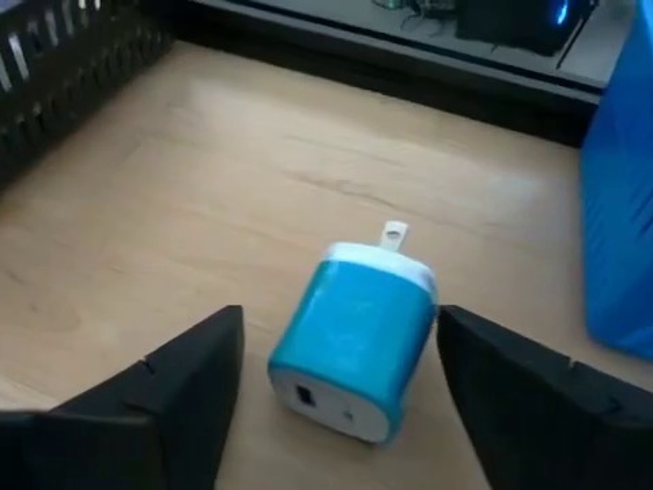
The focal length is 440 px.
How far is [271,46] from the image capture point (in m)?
0.190

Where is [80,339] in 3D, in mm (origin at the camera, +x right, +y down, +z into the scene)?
(-64, 25, 110)

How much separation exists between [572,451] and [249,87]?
0.167m

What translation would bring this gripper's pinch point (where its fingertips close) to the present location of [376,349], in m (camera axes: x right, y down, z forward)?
(0.007, 0.002, -0.020)

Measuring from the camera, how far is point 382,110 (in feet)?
0.606

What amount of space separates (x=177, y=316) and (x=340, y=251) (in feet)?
0.161

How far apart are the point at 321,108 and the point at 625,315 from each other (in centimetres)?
12.6

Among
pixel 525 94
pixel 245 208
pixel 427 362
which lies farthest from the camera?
pixel 525 94

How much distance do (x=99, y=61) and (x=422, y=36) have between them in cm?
12.6

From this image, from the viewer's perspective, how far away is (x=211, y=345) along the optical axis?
0.080 m

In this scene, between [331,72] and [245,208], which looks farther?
[331,72]

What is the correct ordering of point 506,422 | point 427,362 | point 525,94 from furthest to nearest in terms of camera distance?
point 525,94 → point 427,362 → point 506,422

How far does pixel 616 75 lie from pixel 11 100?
0.184 meters

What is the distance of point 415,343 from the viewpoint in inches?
3.64

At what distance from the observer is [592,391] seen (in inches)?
2.61

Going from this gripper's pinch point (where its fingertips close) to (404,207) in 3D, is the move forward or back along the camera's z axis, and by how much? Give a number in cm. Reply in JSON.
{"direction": "forward", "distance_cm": 4.4}

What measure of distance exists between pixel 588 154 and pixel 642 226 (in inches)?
2.54

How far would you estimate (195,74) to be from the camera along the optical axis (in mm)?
185

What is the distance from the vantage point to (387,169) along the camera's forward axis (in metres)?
0.164

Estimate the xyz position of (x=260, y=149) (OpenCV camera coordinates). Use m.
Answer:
(-0.025, -0.035, 0.162)

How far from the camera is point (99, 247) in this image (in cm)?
12.7

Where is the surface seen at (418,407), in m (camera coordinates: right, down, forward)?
(0.023, 0.041, 0.111)

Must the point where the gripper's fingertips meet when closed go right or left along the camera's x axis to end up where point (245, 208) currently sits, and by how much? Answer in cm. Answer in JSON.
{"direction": "left", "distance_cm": 3.0}

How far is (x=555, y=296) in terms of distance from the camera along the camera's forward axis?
0.453 ft

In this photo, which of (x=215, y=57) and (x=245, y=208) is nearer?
(x=245, y=208)

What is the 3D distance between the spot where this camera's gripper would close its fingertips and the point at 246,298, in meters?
0.030

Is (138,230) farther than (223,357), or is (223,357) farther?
(138,230)
